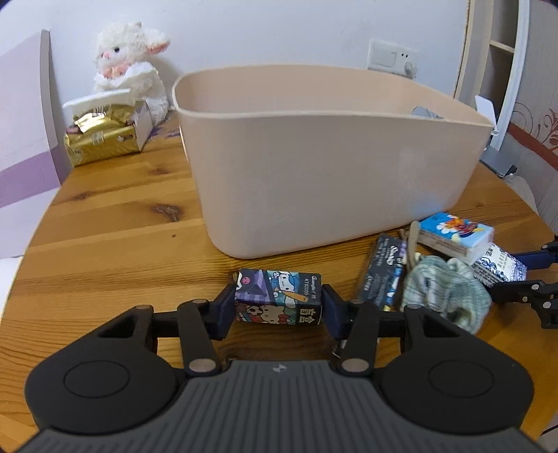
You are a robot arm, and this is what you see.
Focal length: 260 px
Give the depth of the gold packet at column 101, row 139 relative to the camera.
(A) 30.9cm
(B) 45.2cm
(A)

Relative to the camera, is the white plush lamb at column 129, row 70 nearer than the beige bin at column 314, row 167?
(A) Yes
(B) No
(B)

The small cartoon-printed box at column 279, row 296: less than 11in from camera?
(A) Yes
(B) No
(A)

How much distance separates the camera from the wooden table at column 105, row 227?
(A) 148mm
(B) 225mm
(B)

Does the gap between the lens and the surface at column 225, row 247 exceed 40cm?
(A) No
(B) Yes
(A)

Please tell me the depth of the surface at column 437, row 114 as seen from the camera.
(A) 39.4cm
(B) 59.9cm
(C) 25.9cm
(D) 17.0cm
(C)

